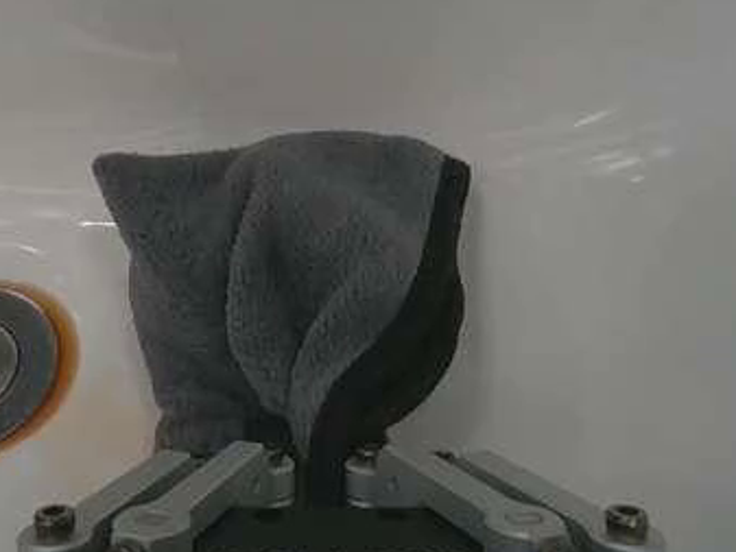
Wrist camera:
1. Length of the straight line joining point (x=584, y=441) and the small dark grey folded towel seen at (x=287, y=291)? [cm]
~9.3 cm
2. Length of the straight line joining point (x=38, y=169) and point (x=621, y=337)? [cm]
~18.6 cm
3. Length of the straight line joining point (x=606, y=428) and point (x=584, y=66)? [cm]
~9.4 cm
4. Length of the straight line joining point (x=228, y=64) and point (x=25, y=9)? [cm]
~6.1 cm
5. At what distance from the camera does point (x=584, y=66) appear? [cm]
~22.6 cm
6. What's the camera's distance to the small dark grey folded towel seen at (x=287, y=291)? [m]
~0.184 m
